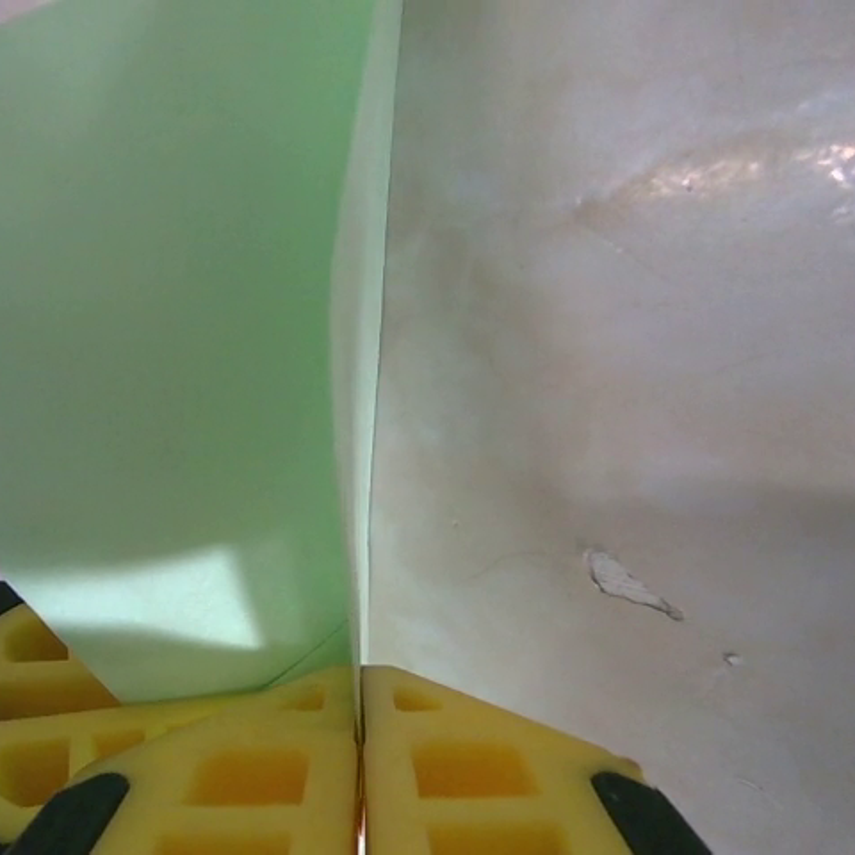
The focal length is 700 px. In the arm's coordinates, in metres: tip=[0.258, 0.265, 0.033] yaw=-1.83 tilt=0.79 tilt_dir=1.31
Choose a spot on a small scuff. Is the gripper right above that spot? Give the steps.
Small scuff: at (610, 574)
Going straight down, the gripper lands at: (470, 615)
Gap right in the image ~ 0.020 m
Gap up in the image ~ 0.019 m
Image right, in the arm's axes = (cos(yaw), sin(yaw)) = (cos(-1.83), sin(-1.83)) = (-0.256, -0.967)
Image up, in the arm's axes = (-sin(yaw), cos(yaw)) = (0.967, -0.256)
Move = gap right * image right + gap up * image up = 0.020 * (-0.256, -0.967) + 0.019 * (0.967, -0.256) = (0.013, -0.024) m
New position = tip + move = (0.258, 0.265) + (0.013, -0.024) = (0.271, 0.241) m
Distance to move = sqrt(0.013**2 + (-0.024)**2) = 0.027 m
Lined up (within 0.02 m)? 0.027 >= 0.02, so no
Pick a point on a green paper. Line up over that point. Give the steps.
Green paper: at (63, 223)
Going straight down, the gripper lands at: (470, 615)
Gap right in the image ~ -0.026 m
Gap up in the image ~ 0.061 m
Image right, in the arm's axes = (cos(yaw), sin(yaw)) = (cos(-1.83), sin(-1.83)) = (-0.256, -0.967)
Image up, in the arm's axes = (-sin(yaw), cos(yaw)) = (0.967, -0.256)
Move = gap right * image right + gap up * image up = -0.026 * (-0.256, -0.967) + 0.061 * (0.967, -0.256) = (0.066, 0.010) m
New position = tip + move = (0.258, 0.265) + (0.066, 0.010) = (0.324, 0.275) m
Distance to move = sqrt(0.066**2 + 0.010**2) = 0.067 m
Lined up before moving (within 0.02 m)? 0.067 >= 0.02, so no
